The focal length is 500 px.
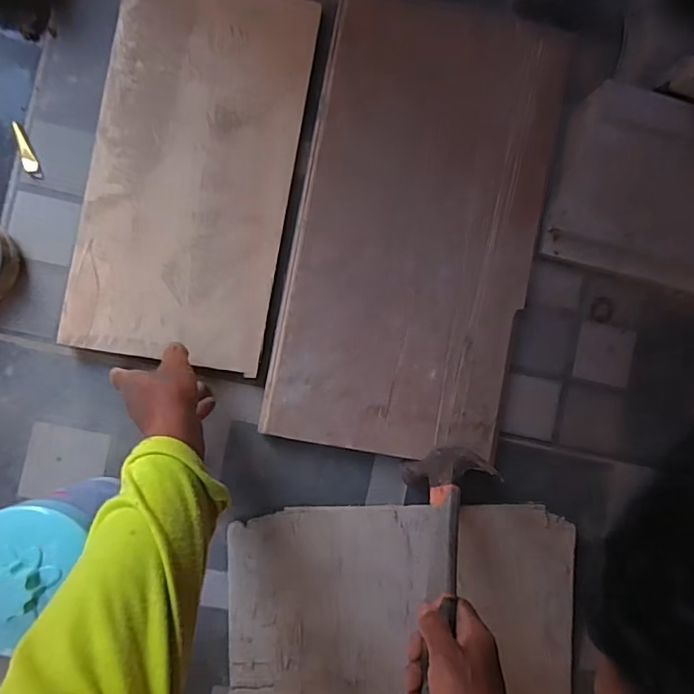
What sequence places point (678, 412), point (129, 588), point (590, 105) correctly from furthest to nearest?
point (678, 412), point (590, 105), point (129, 588)

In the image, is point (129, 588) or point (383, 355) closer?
point (129, 588)

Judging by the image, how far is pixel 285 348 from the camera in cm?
55.2

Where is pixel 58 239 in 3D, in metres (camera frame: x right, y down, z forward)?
(-0.315, -0.117, 0.556)

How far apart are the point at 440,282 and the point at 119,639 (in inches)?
17.78

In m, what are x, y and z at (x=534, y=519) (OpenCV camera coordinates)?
(0.212, 0.194, 0.551)

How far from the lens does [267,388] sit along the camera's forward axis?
1.827ft

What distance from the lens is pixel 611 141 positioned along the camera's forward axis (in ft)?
1.75

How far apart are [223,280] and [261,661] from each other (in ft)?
1.38

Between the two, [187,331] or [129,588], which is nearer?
[129,588]

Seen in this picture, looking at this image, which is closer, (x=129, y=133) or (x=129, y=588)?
(x=129, y=588)

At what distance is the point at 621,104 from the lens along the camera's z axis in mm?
520

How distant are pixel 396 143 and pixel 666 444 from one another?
1.534 ft

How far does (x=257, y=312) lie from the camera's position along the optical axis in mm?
556

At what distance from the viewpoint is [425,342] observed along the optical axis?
57.0cm

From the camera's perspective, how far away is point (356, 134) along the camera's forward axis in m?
0.55

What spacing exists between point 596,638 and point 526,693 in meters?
0.10

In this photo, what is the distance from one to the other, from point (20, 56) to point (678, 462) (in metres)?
0.86

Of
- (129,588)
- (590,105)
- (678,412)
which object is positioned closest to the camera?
(129,588)

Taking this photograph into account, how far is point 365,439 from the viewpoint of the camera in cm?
55.1

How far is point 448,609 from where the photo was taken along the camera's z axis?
42.8 cm

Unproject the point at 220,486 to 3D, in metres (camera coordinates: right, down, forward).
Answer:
(-0.102, 0.113, 0.404)

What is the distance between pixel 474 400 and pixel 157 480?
0.35 meters
